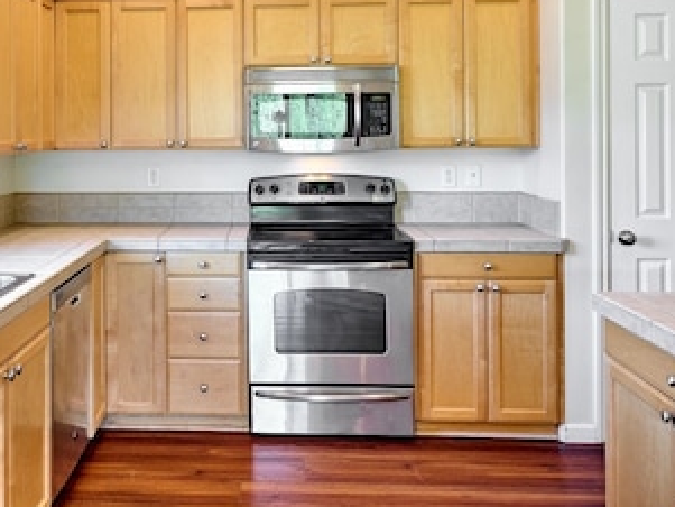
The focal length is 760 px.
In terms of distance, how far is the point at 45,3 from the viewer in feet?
12.0

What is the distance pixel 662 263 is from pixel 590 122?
74 centimetres

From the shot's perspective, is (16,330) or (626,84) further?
(626,84)

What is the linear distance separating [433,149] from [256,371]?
157 cm

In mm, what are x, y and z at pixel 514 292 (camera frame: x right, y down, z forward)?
(806, 173, 3736)

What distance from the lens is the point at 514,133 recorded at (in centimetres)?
403

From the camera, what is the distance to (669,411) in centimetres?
205

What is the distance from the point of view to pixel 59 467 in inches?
109

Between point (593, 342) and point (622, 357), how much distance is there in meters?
1.43

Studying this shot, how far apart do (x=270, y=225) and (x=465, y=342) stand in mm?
1182

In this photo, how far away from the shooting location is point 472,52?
3955mm

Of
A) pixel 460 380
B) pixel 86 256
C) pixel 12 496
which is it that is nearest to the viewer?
pixel 12 496

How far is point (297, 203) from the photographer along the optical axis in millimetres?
4218

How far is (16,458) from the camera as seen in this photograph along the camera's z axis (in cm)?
228

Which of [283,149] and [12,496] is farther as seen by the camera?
[283,149]

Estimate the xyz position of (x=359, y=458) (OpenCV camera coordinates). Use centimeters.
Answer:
(8, 90, 349)

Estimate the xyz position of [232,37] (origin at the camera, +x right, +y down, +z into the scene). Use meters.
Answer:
(-0.56, -1.14, 3.87)

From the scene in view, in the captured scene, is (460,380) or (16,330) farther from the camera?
(460,380)

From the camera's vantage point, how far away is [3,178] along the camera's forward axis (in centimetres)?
394

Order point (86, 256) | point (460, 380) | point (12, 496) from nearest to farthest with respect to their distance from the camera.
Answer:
point (12, 496)
point (86, 256)
point (460, 380)

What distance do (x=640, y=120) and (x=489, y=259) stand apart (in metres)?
0.93

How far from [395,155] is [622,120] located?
1.16 m

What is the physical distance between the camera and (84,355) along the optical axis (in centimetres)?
321
